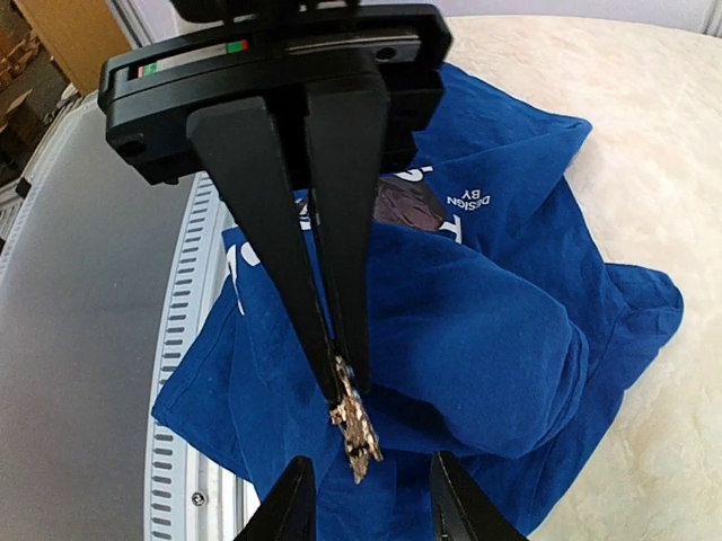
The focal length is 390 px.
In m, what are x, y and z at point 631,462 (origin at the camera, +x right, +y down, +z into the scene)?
(0.173, 0.124, 0.187)

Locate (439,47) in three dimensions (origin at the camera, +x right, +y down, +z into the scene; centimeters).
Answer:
(2.2, -6.5, 9.8)

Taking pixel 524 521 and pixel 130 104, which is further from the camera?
pixel 524 521

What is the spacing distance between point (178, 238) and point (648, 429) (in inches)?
16.21

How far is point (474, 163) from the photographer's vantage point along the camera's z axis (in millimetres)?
281

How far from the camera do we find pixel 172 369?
26.8 centimetres

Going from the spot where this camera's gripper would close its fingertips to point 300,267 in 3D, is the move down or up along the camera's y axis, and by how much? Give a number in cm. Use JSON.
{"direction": "up", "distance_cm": 5.4}

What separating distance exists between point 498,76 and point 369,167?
384 millimetres

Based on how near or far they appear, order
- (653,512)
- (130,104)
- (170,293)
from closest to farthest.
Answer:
(130,104), (653,512), (170,293)

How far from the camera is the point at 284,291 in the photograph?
90 mm

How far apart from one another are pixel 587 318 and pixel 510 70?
30.7 centimetres

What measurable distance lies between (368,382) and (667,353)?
249mm

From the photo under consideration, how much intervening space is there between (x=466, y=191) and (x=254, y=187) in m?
0.221

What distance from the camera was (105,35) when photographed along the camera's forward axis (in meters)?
0.884

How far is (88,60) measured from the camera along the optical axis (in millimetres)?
943

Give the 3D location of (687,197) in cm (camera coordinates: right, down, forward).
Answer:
(30.5, -7.0, 26.9)

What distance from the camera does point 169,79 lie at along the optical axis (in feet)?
0.256

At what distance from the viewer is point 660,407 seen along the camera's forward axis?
19.8 cm

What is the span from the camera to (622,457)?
19.0cm

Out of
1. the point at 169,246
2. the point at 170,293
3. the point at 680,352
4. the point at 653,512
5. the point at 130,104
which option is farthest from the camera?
the point at 169,246

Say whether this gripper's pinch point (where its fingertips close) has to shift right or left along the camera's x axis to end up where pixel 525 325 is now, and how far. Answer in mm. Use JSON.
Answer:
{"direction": "right", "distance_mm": 59}

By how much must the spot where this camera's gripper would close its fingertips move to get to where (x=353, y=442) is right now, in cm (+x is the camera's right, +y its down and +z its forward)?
(-0.4, -0.8, 0.1)

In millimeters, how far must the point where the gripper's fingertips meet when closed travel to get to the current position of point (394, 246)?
95

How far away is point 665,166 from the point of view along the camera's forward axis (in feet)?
0.947

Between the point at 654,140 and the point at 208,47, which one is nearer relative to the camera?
the point at 208,47

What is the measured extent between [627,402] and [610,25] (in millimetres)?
565

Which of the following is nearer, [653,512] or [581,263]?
[653,512]
